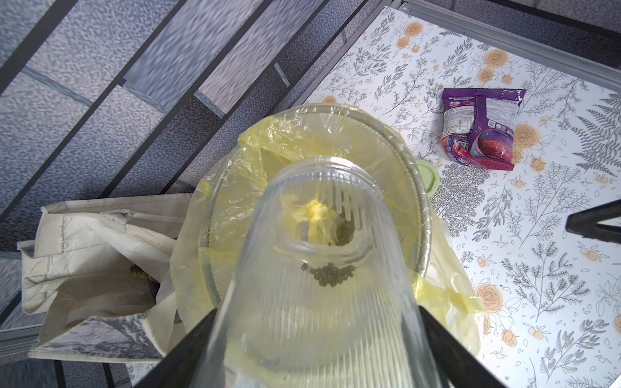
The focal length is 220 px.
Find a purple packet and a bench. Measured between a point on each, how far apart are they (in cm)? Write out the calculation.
Purple packet: pixel (480, 129), depth ≈ 38.4 cm
Bench: pixel (544, 242), depth ≈ 35.3 cm
Offset in the image plane ≈ 19.6 cm
Depth offset = 38.4 − 35.3 = 3.1 cm
Straight-line distance = √(offset in the image plane² + depth offset²) = √(19.6² + 3.1²) = 19.8 cm
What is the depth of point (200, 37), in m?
0.393
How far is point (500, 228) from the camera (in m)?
0.376
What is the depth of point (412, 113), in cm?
48.4
